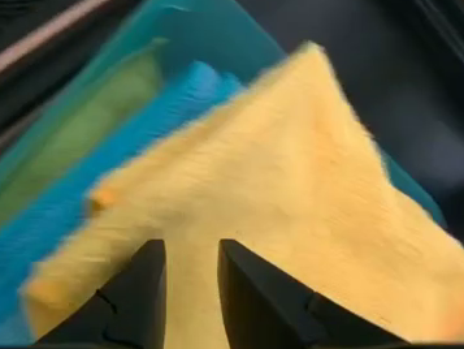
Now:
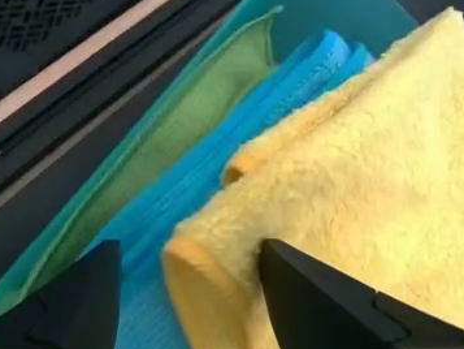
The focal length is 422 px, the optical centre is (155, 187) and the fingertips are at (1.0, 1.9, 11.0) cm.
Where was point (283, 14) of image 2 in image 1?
[170, 45]
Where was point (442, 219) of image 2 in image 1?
[304, 232]
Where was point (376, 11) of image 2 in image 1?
[253, 43]
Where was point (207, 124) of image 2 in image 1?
[83, 152]
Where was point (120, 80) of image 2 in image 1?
[10, 107]
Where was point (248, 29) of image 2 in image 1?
[133, 59]
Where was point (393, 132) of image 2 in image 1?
[253, 158]
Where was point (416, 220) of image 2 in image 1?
[279, 236]
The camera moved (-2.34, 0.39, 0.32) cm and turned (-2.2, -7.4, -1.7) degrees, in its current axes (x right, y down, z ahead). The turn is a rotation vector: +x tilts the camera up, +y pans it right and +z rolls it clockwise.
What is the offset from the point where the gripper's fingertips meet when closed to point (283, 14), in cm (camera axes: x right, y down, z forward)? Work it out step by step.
In image 1: (170, 45)
Lens distortion: small
Corrected for the turn = (170, 45) rotated by (2.2, 7.4, 1.7) degrees = (230, 26)
Parallax in x = 230 - 283 = -53 px
Pixels from centre = 230 - 155 = 75 px
Depth = (focal length * move right - pixels from centre * move ahead) / parallax = (422 * (-2.34) - 75 * 0.32) / (-53) = (-987.48 - 24) / (-53) = -1011.48 / (-53) = 19.1 cm
Right of the camera = (x - centre x) * depth / focal length = (283 - 155) * 19.1 / 422 = 5.8 cm
Down from the camera = (y - centre y) * depth / focal length = (14 - 187) * 19.1 / 422 = -7.8 cm
From the fingertips = (right, down, depth) - fingertips = (5.8, -7.8, 19.1) - (1.0, 1.9, 11.0) = (4.8, -9.7, 8.1) cm
Between the fingers? no
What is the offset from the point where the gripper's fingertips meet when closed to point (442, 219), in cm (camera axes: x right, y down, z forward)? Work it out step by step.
In image 1: (304, 232)
Lens distortion: small
Corrected for the turn = (304, 232) rotated by (2.2, 7.4, 1.7) degrees = (367, 223)
Parallax in x = 367 - 442 = -75 px
Pixels from centre = 367 - 155 = 212 px
Depth = (focal length * move right - pixels from centre * move ahead) / parallax = (422 * (-2.34) - 212 * 0.32) / (-75) = (-987.48 - 67.84) / (-75) = -1055.32 / (-75) = 14.1 cm
Right of the camera = (x - centre x) * depth / focal length = (442 - 155) * 14.1 / 422 = 9.6 cm
Down from the camera = (y - centre y) * depth / focal length = (219 - 187) * 14.1 / 422 = 1.1 cm
From the fingertips = (right, down, depth) - fingertips = (9.6, 1.1, 14.1) - (1.0, 1.9, 11.0) = (8.6, -0.8, 3.1) cm
Between the fingers? no
